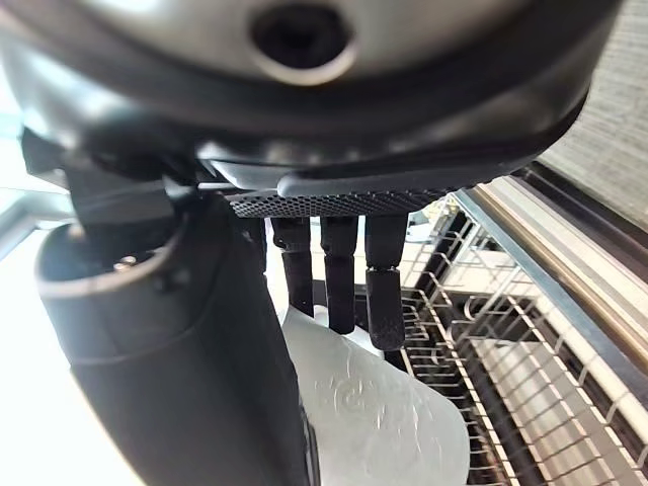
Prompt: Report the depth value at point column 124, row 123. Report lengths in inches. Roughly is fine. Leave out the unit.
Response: 2

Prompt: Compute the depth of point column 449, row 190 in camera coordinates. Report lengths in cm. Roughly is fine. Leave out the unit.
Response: 8

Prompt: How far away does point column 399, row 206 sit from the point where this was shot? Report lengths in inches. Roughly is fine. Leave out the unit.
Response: 4

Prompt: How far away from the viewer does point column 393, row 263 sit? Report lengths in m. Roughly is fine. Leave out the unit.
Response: 0.16

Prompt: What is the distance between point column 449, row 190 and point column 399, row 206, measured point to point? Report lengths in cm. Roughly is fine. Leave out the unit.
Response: 2

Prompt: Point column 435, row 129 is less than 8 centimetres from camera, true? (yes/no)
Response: Yes

